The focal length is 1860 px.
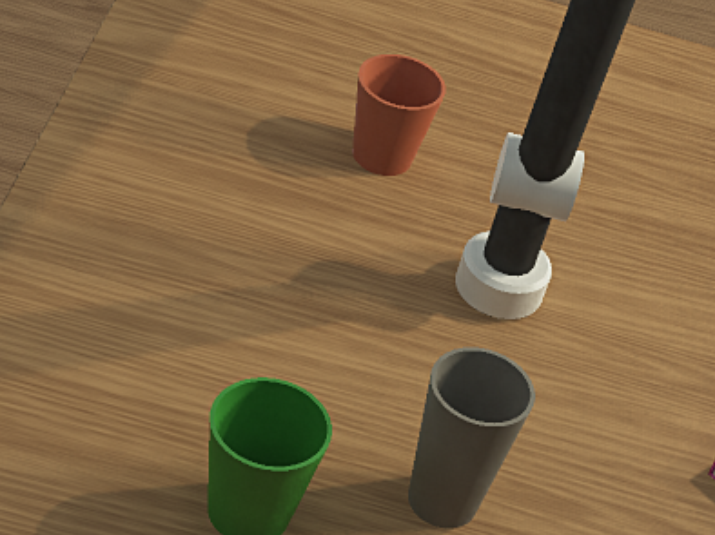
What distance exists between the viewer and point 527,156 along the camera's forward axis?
4.299 feet

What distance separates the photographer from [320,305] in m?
1.370

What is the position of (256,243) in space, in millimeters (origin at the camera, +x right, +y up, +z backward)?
(-76, 18, -1405)

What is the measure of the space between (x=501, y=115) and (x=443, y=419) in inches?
18.95

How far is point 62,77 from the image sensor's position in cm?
260.7

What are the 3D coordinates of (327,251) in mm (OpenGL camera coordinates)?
(-23, 12, -1415)

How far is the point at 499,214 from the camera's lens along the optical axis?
1.361 m

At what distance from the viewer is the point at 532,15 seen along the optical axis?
1.710m

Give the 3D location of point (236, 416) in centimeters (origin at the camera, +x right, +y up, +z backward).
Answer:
(-7.7, -9.5, -119.2)

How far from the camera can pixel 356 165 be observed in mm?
1497

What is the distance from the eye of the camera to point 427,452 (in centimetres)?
119.9

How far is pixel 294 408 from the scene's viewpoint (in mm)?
1192

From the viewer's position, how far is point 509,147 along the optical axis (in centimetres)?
132.2
